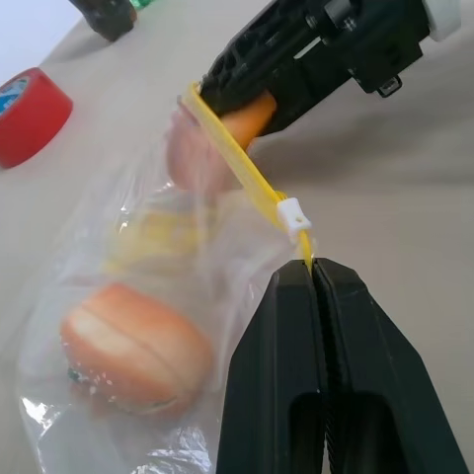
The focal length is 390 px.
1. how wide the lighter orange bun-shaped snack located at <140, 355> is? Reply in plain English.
Somewhere near 4.5 cm.
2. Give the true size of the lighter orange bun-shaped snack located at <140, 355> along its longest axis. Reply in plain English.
I'd put the lighter orange bun-shaped snack located at <140, 355> at 6.3 cm.
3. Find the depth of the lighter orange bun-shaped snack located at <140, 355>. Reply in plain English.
I'd estimate 15.3 cm.
